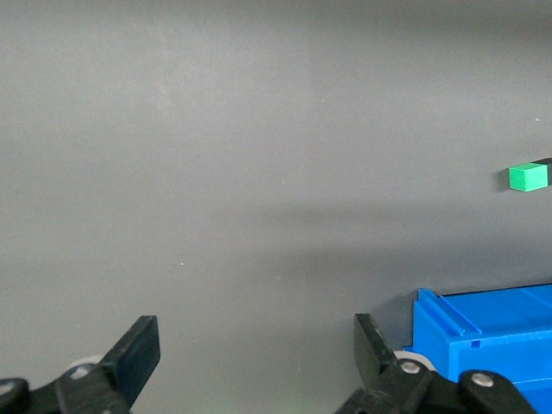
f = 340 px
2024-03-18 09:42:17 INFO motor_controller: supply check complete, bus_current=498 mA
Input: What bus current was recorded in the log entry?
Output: 498 mA
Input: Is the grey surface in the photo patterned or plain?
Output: Plain, with a few tiny specks
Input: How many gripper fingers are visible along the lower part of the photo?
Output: Two gripper fingers
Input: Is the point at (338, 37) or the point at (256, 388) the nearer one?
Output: the point at (338, 37)
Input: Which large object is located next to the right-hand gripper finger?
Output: A blue plastic container is next to the right-hand gripper finger.
